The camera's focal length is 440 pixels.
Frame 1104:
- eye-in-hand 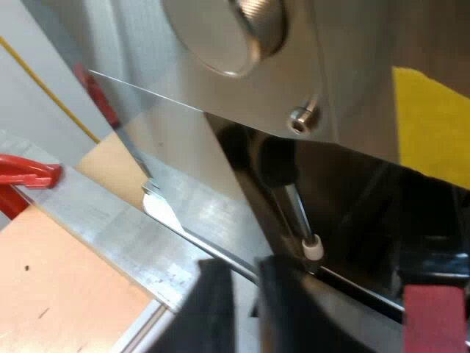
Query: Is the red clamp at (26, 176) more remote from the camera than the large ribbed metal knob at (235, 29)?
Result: Yep.
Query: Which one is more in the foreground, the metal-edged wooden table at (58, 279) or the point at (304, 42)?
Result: The point at (304, 42).
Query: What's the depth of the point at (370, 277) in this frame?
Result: 30.0 centimetres.
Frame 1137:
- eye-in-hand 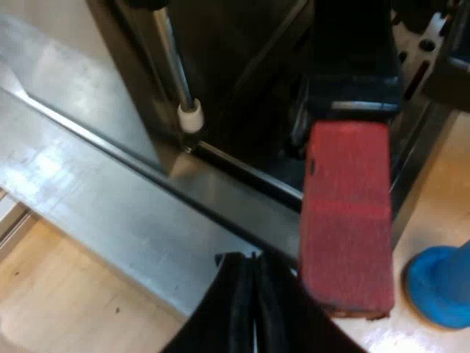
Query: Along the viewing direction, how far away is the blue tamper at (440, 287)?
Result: 26.0 centimetres.
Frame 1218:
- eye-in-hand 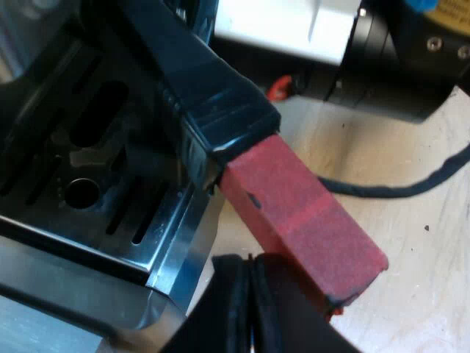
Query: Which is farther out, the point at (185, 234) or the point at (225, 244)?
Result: The point at (225, 244).
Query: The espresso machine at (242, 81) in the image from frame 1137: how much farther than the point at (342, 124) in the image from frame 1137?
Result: 18.0 centimetres.
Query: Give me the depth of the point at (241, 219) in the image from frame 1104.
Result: 28.9 centimetres.
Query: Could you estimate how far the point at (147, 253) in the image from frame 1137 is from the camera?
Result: 24.7 centimetres.
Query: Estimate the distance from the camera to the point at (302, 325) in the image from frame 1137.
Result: 8.1 centimetres.
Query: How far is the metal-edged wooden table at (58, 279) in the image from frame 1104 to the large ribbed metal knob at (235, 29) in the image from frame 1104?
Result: 38.9 centimetres.
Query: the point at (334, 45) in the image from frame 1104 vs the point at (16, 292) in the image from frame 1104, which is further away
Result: The point at (16, 292) in the image from frame 1104.
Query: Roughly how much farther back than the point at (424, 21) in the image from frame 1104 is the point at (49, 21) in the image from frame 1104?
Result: 15.5 centimetres.
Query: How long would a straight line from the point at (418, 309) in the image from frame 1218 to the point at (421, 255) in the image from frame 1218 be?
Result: 4.1 centimetres.
